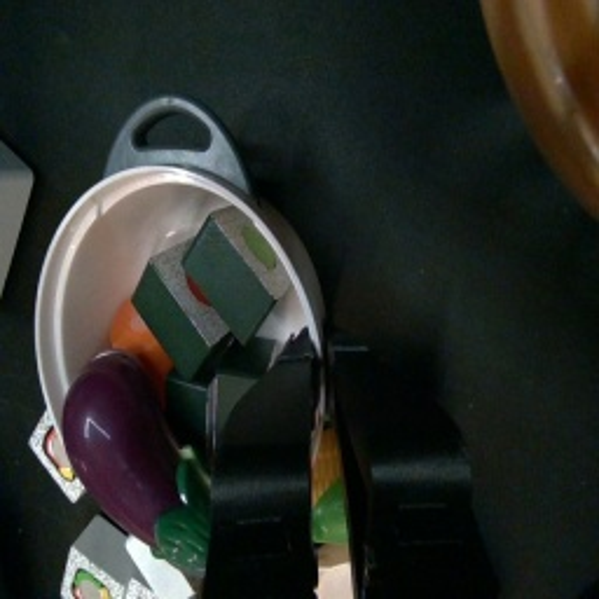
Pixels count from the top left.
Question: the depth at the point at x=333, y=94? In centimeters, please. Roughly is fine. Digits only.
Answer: 14

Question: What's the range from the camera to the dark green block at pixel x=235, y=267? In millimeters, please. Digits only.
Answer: 122

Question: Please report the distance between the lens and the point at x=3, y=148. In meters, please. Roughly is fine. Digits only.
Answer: 0.17

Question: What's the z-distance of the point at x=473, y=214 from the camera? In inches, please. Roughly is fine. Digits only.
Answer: 6

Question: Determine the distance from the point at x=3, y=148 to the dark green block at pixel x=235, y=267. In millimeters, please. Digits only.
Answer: 141

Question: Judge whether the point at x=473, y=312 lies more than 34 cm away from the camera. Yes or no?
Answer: no

